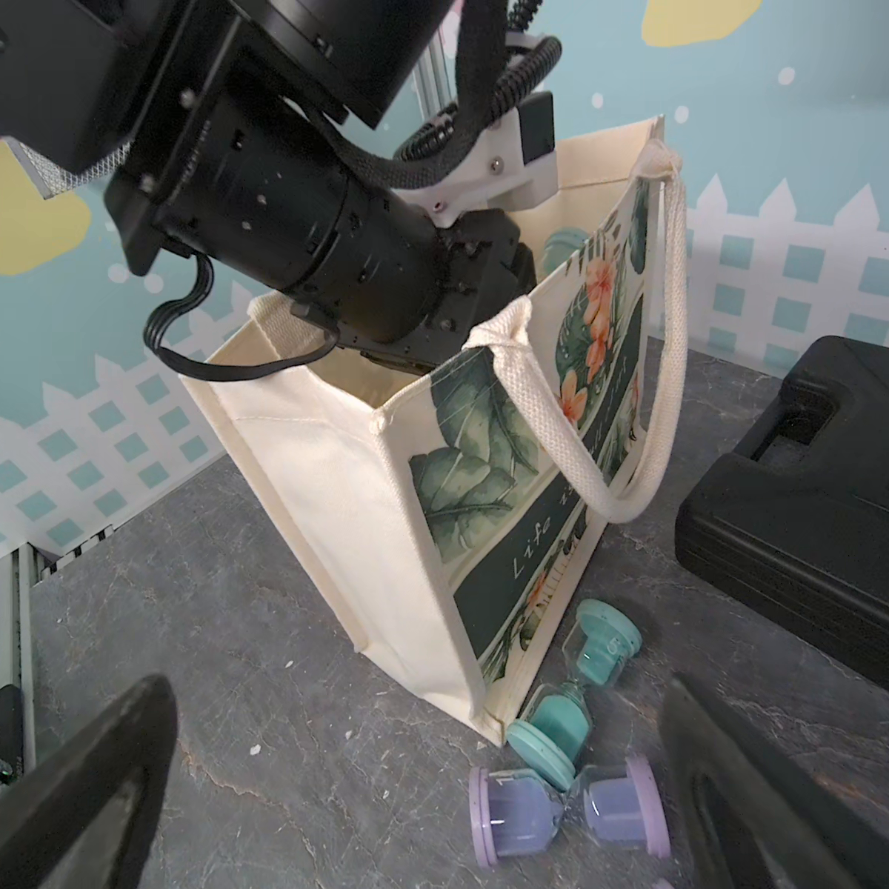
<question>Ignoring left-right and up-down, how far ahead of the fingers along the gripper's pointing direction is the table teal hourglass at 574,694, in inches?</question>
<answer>Estimated 6.3 in.</answer>
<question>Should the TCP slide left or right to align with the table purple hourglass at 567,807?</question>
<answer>For the table purple hourglass at 567,807, it's right.</answer>
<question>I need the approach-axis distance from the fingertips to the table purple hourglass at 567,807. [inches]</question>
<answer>Estimated 4.2 in.</answer>
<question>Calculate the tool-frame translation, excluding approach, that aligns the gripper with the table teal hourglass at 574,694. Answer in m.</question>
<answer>To center the table teal hourglass at 574,694 on the tool axis, the gripper moves 0.100 m to the right and 0.204 m down.</answer>
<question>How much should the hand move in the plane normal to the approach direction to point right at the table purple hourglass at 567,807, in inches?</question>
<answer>It's 3.4 in to the right and 9.0 in down.</answer>
